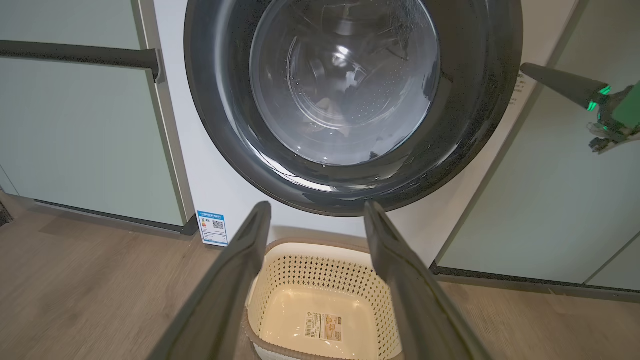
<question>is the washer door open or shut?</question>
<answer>shut</answer>
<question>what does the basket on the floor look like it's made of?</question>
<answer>plastic</answer>
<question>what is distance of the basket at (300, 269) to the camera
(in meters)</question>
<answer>0.582 metres</answer>
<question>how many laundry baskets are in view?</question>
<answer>one</answer>
